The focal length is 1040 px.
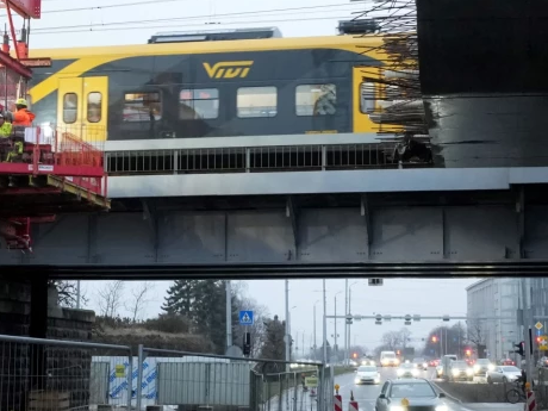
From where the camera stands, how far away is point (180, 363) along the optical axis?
10.3 meters

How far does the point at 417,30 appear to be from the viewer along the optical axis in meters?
7.40

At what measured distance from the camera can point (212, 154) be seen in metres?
25.5

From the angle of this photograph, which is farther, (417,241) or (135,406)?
(417,241)

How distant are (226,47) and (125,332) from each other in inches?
1626

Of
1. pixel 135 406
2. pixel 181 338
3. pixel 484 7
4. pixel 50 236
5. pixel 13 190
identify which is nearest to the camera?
pixel 484 7

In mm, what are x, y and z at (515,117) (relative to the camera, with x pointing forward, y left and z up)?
(9637, -2230, 815)

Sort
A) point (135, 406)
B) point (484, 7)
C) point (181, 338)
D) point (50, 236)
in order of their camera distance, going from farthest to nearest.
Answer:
1. point (181, 338)
2. point (50, 236)
3. point (135, 406)
4. point (484, 7)

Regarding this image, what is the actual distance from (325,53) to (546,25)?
1815cm

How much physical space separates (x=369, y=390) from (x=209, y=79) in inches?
1492

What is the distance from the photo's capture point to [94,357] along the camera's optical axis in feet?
28.5

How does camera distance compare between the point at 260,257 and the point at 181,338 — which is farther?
the point at 181,338

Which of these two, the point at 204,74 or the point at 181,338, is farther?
the point at 181,338

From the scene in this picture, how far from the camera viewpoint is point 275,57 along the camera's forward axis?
25666 millimetres

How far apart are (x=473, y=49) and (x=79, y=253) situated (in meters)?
18.8

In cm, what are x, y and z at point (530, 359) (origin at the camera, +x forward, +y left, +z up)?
(4482, -1100, -658)

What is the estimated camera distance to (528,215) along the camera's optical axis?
23.6 metres

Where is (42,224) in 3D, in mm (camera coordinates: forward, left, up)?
(25780, 5711, -469)

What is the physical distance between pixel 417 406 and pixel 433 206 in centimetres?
637

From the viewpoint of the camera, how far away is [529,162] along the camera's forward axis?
1216 cm

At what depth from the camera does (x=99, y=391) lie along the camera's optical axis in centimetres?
869

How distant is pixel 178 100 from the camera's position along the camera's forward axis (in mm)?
25815

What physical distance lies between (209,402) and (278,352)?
64.9 metres
